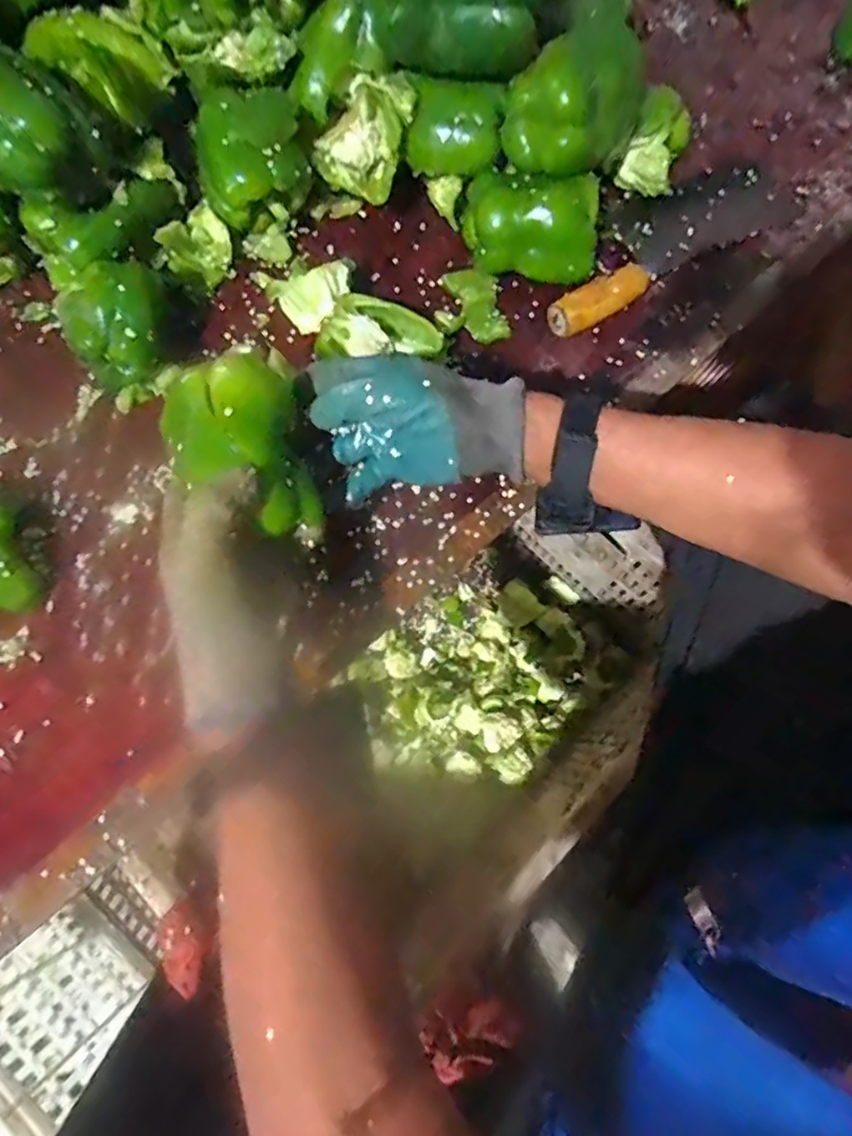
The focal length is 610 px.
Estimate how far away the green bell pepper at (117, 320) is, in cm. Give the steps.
Opposite edges: (111, 261), (111, 393)
Real size ≈ 10.4 cm
Apparent size = 393 - 261 = 132 px
Distance from the camera = focal length · real size / apparent size = 610 · 10.4 / 132 = 48.1 cm
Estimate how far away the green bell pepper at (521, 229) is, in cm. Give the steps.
Opposite edges: (461, 229), (597, 229)
Real size ≈ 11.1 cm
Apparent size = 597 - 461 = 136 px
Distance from the camera = focal length · real size / apparent size = 610 · 11.1 / 136 = 49.8 cm
